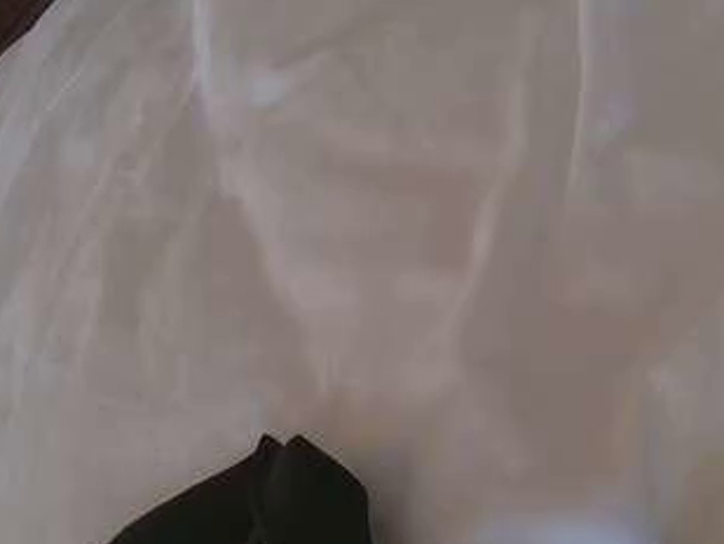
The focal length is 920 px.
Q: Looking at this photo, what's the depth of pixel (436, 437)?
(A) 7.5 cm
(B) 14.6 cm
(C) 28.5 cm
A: (C)
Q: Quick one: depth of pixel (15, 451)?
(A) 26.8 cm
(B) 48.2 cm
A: (B)
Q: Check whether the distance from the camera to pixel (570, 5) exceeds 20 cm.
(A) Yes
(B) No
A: (A)
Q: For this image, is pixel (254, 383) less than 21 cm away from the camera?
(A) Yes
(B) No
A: (B)
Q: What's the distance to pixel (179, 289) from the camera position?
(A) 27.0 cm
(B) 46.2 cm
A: (B)
